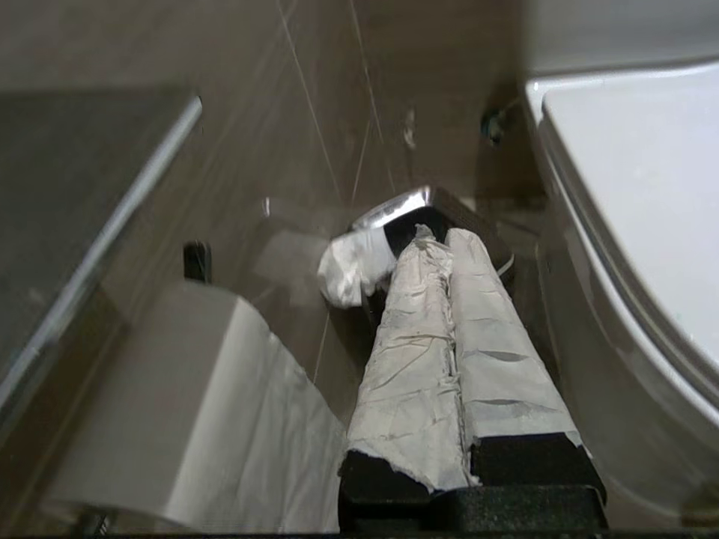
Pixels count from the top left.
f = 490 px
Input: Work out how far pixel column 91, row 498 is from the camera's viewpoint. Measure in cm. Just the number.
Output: 18.2
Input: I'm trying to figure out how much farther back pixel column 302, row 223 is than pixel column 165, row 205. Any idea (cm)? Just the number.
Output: 25.2
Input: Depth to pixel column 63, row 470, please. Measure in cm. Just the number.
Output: 19.1
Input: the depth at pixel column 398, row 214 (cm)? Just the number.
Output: 75.2
